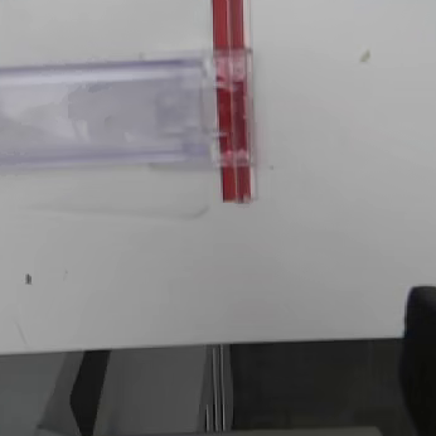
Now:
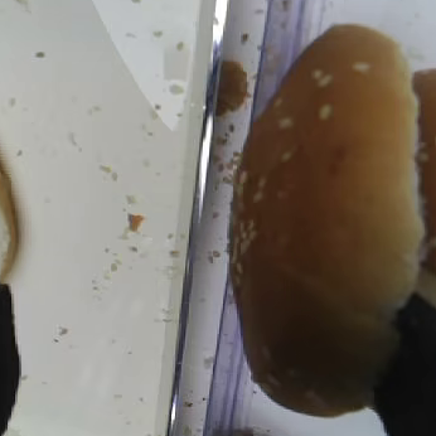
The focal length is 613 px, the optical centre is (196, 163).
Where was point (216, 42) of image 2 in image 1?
out of view
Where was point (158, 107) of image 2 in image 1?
out of view
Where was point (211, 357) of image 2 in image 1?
out of view
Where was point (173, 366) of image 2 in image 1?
out of view
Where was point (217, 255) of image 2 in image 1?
out of view
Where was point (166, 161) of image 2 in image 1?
out of view
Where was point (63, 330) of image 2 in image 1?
out of view
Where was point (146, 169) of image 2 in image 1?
out of view
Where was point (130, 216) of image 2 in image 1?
out of view
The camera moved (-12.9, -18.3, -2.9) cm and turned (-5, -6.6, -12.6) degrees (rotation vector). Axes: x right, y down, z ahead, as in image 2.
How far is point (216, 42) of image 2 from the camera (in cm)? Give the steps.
In image 1: out of view, so can't triangulate
Depth ≈ 19.6 cm
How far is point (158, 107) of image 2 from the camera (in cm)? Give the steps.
In image 1: out of view, so can't triangulate
Depth ≈ 20.7 cm
